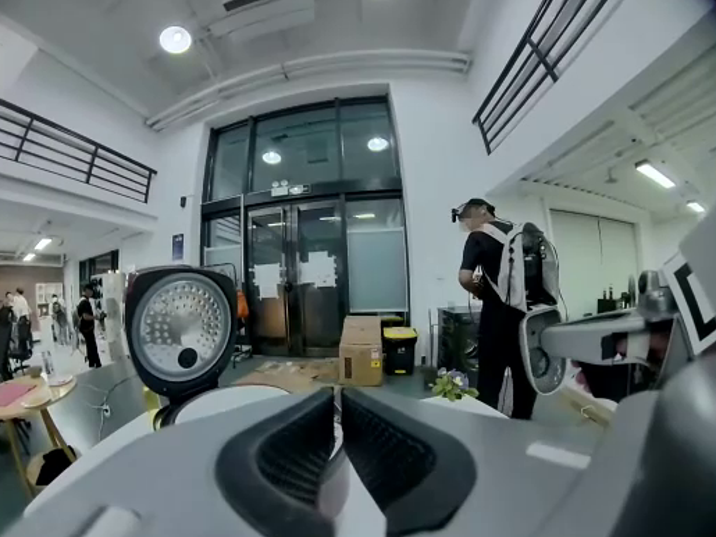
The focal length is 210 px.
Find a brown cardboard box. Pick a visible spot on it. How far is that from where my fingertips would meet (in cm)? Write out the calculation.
Where the fingertips would meet: pixel (349, 383), depth: about 11.0 cm
Brown cardboard box: pixel (362, 340), depth: about 241.1 cm
Forward = object depth - fingertip depth = 241.1 - 11.0 = 230.1 cm
Right of the fingertips: about 31.5 cm
Down from the fingertips: about 57.0 cm
Distance = sqrt(forward^2 + right^2 + down^2) = sqrt(230.1^2 + 31.5^2 + 57.0^2) = 239.1 cm
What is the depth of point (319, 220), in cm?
315.5
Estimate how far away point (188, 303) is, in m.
0.394
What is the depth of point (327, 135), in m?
3.181
